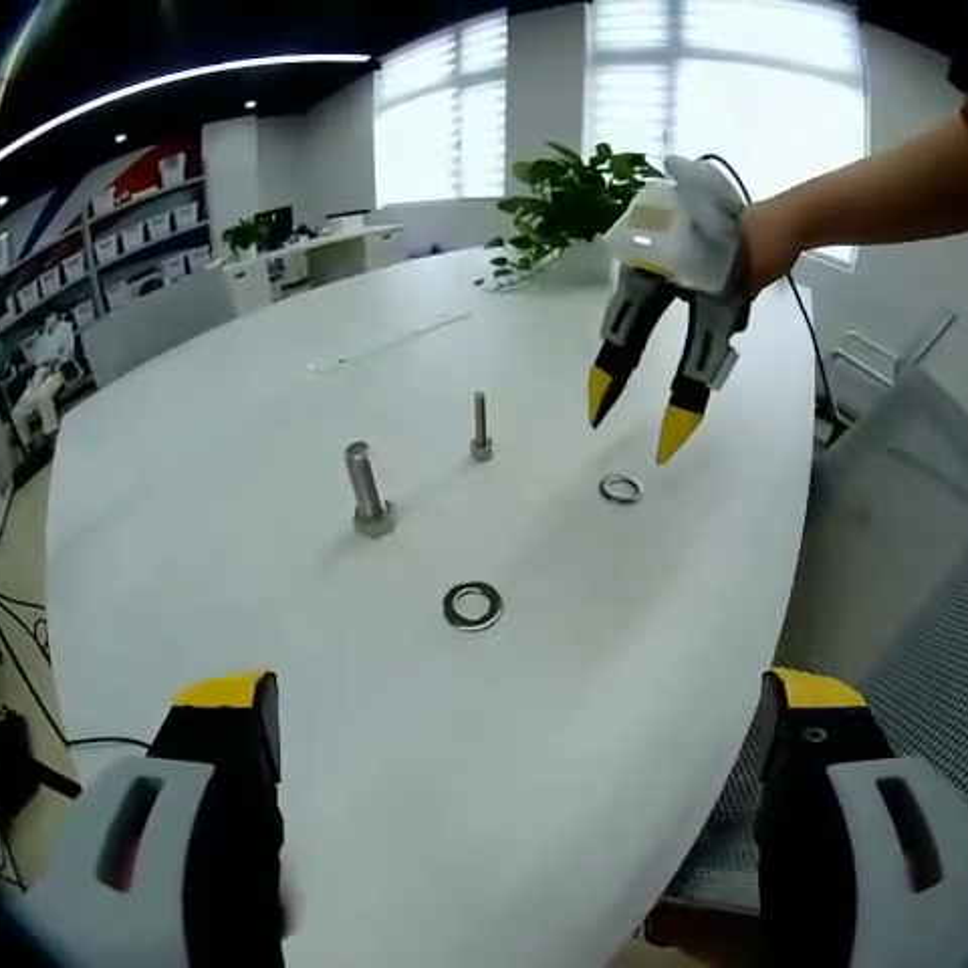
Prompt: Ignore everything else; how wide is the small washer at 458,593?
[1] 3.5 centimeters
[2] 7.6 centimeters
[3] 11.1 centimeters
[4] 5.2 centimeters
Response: [1] 3.5 centimeters

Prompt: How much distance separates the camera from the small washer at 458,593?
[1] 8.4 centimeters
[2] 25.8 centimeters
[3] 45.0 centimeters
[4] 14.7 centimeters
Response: [2] 25.8 centimeters

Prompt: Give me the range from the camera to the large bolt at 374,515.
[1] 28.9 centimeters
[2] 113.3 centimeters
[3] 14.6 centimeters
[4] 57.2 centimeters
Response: [1] 28.9 centimeters

